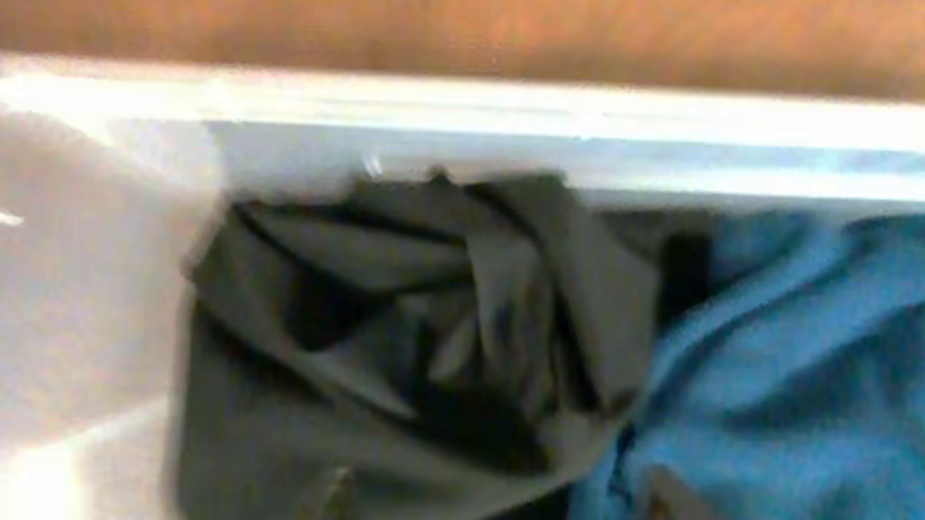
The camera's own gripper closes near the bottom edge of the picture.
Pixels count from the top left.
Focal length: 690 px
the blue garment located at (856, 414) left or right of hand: right
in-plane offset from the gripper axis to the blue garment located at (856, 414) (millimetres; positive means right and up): (110, -65)
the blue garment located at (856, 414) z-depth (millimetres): 213
